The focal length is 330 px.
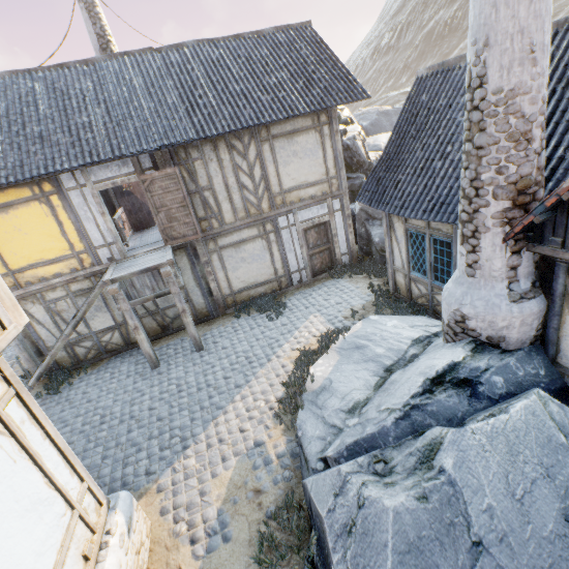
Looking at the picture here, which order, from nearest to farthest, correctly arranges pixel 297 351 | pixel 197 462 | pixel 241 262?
pixel 197 462
pixel 297 351
pixel 241 262

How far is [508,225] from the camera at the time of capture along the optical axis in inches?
193

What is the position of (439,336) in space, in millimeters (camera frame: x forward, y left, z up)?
(7885, -3712, -1262)

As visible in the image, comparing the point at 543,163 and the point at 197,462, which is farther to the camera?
the point at 197,462

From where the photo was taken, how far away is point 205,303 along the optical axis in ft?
39.0

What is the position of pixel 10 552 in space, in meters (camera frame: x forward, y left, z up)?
(3.24, 2.71, -2.66)

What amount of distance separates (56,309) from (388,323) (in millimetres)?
10013

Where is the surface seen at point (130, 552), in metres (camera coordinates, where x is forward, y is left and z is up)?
(4.75, 2.24, -3.92)

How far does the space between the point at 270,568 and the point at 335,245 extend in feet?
33.3

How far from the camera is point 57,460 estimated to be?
432 cm

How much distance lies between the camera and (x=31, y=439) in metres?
4.01

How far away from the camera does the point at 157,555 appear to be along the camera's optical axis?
5177mm

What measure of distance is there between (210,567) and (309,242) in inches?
389

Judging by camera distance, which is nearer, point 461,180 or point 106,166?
point 461,180

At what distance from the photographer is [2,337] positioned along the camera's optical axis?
3757mm

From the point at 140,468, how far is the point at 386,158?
981cm

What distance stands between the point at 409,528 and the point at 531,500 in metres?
1.54

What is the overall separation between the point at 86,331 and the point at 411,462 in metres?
10.5

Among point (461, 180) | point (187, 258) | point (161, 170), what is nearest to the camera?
point (461, 180)

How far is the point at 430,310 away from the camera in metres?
9.05

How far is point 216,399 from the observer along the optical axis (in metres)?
8.15

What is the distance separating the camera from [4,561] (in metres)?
3.15

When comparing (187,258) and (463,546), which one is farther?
(187,258)
